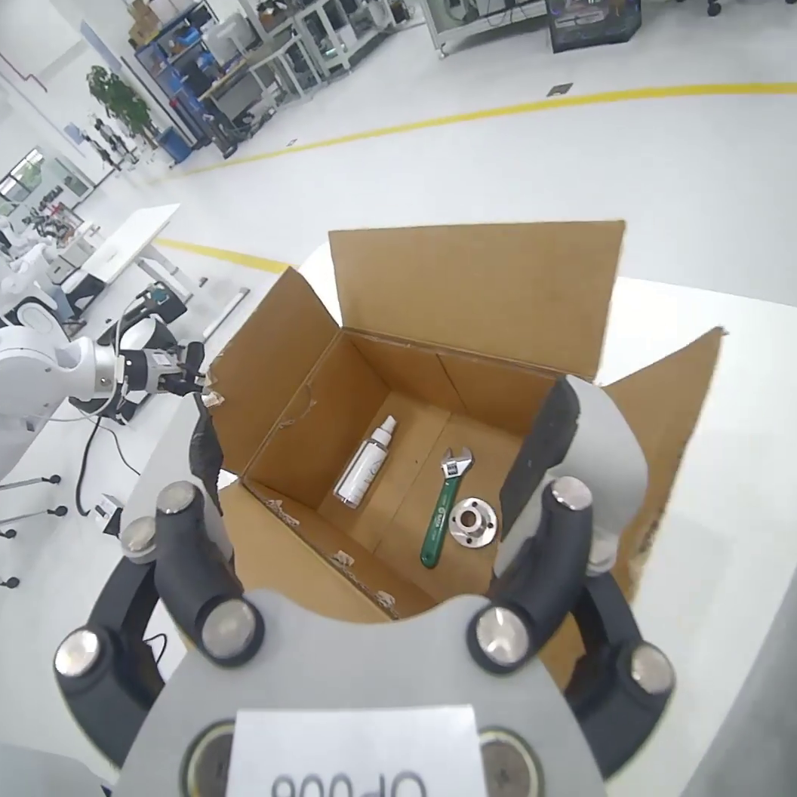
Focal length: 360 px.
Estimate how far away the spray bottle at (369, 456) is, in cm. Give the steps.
True size: about 13.9 cm
Edges: (343, 502), (393, 416)
Size in the image = sqrt((393 - 343)^2 + (502 - 416)^2) = 99 px
Distance from the camera = focal length * true size / size in the image = 360 * 13.9 / 99 = 50.5 cm
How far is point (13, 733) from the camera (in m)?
1.286
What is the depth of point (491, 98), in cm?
221.4
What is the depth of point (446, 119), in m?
2.331
